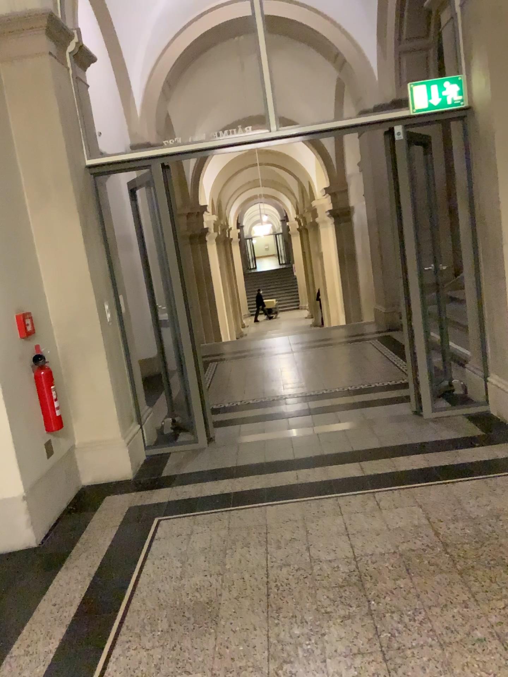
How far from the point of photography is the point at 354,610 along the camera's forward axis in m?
2.16

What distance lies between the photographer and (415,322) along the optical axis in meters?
4.07

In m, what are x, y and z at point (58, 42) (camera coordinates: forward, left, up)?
(3.53, 1.22, 1.82)

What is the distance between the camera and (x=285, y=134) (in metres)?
3.91

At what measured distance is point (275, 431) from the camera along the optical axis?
4.40 meters

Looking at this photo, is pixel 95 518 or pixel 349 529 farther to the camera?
pixel 95 518

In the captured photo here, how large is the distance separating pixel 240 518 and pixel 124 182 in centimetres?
270

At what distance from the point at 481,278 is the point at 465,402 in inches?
39.1

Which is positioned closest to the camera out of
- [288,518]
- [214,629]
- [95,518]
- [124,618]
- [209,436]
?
[214,629]

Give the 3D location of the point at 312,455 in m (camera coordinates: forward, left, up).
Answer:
(3.80, -0.40, -0.84)

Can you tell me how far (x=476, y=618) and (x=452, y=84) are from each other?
326 cm

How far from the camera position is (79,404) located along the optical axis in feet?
12.6

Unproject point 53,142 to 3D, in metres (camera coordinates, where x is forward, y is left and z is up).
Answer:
(3.56, 1.27, 1.19)

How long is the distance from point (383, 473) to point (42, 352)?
220 cm

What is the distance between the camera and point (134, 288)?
4754 millimetres

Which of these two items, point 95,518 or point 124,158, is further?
point 124,158

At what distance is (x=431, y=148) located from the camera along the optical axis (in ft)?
14.6

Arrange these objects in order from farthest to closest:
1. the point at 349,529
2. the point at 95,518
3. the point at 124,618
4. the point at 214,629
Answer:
the point at 95,518
the point at 349,529
the point at 124,618
the point at 214,629

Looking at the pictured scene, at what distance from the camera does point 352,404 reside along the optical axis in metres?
4.78

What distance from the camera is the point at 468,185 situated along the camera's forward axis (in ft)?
13.3

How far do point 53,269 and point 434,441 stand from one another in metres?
2.75

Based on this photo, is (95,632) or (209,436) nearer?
(95,632)

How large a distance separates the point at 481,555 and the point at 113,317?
2736 millimetres
